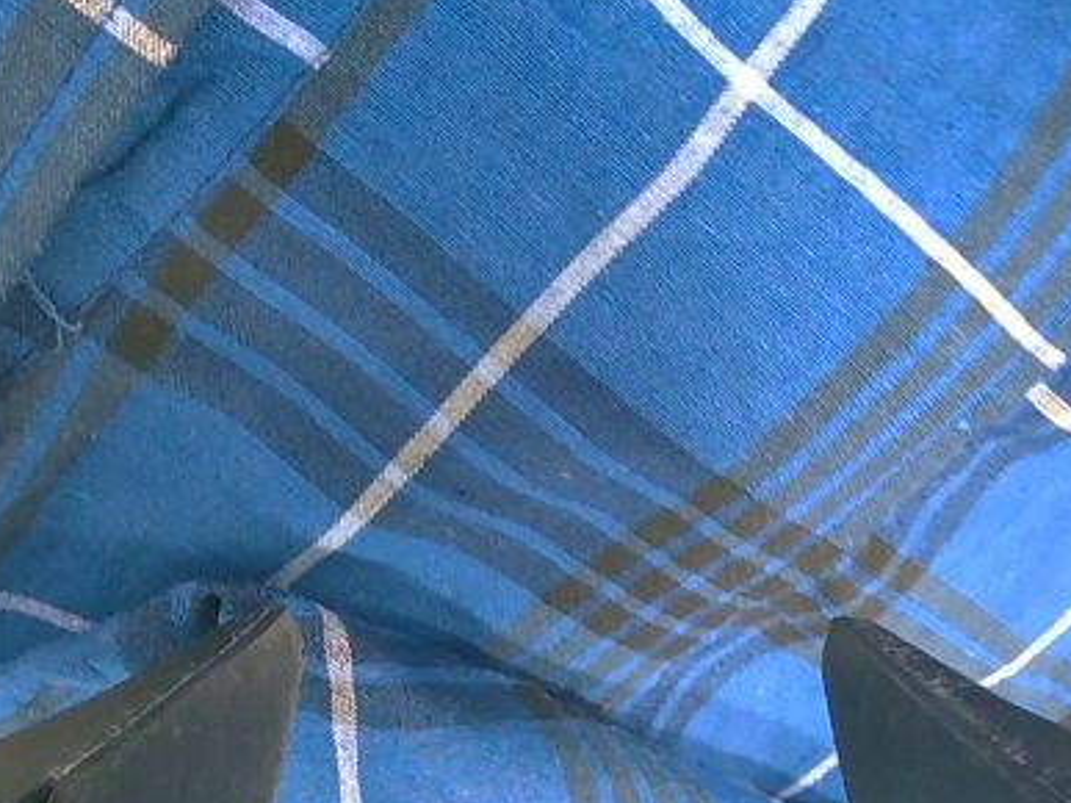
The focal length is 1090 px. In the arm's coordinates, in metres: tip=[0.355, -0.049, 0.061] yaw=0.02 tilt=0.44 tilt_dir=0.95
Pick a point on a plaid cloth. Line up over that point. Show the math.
Plaid cloth: pixel (574, 267)
Spot straight below the gripper: (516, 547)
Error right in the image ≈ 0.009 m
Error up in the image ≈ 0.045 m
Image right, in the arm's axes = (cos(yaw), sin(yaw)) = (cos(0.02), sin(0.02)) = (1.000, 0.020)
Image up, in the arm's axes = (-sin(yaw), cos(yaw)) = (-0.020, 1.000)
Move = error right × image right + error up × image up = 0.009 × (1.000, 0.020) + 0.045 × (-0.020, 1.000) = (0.008, 0.045) m
Goal = tip + move = (0.355, -0.049) + (0.008, 0.045) = (0.363, -0.004) m
Distance to move = √(0.008² + 0.045²) = 0.046 m
Lined up before the move (within 0.02 m)? 0.046 ≥ 0.02, so no
